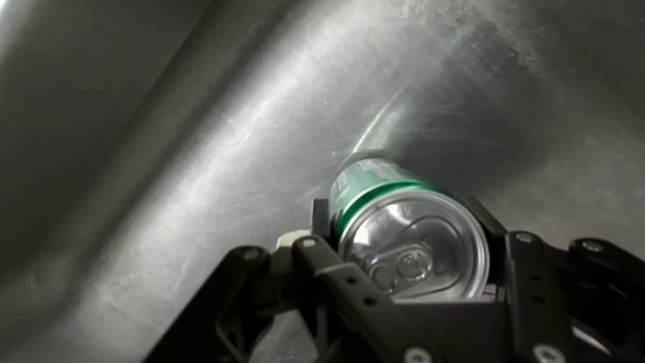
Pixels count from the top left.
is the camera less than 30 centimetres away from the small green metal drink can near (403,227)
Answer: Yes
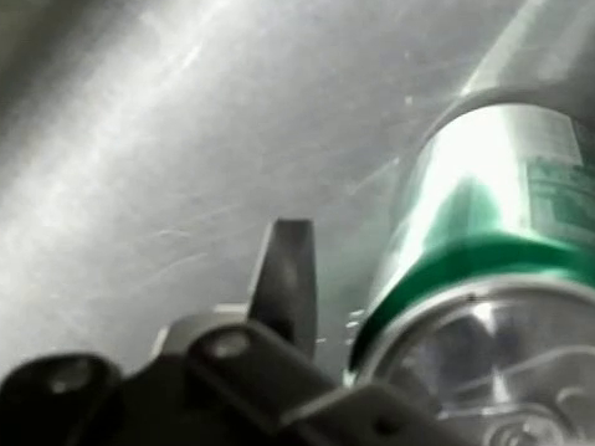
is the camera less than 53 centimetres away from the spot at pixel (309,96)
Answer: Yes
